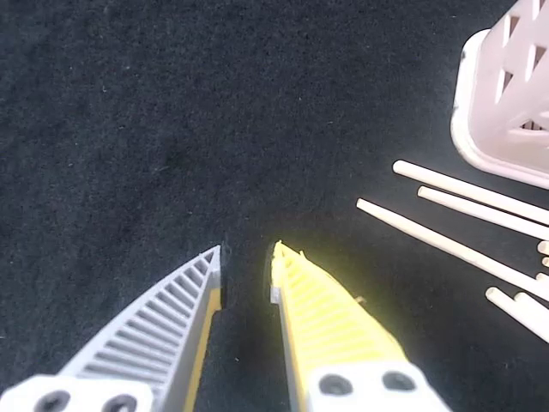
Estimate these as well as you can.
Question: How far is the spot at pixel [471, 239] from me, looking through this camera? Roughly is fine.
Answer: 163mm

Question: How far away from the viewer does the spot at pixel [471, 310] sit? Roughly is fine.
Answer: 156mm

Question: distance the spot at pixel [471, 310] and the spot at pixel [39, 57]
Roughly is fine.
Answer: 207mm

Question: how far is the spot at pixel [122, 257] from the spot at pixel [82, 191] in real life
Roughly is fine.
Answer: 31mm

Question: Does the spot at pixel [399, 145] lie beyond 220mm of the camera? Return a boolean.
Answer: false

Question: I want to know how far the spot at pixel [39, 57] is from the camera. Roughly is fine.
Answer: 167mm

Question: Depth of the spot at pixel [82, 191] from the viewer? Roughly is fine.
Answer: 154mm

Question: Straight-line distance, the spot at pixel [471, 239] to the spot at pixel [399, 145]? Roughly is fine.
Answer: 49mm

